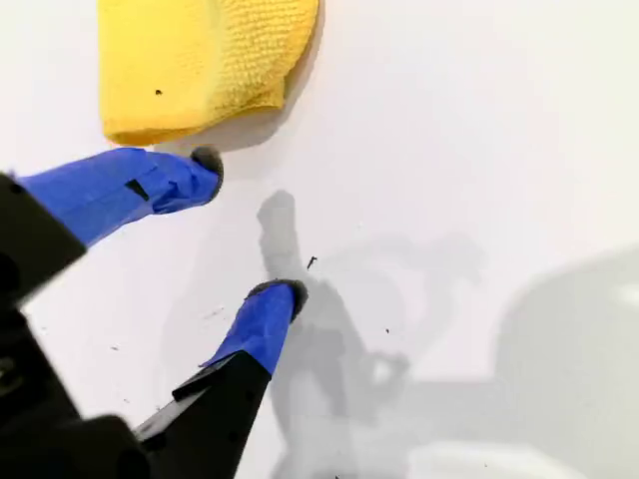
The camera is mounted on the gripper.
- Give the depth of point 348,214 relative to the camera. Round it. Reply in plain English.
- The depth is 7 inches.
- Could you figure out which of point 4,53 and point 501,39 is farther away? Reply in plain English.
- The more distant is point 4,53.
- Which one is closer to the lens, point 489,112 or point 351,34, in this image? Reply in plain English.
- Point 489,112 is nearer the lens.
